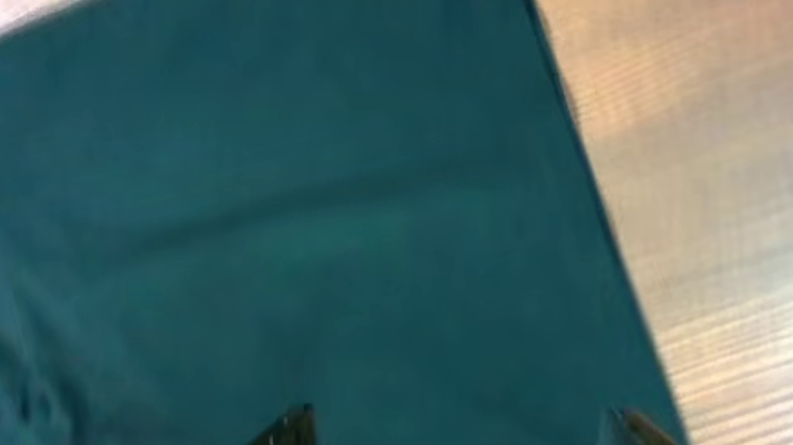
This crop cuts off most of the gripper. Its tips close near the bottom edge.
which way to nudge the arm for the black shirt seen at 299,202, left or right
left
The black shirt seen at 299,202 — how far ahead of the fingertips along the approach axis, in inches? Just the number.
9.9
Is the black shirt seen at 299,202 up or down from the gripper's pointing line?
down
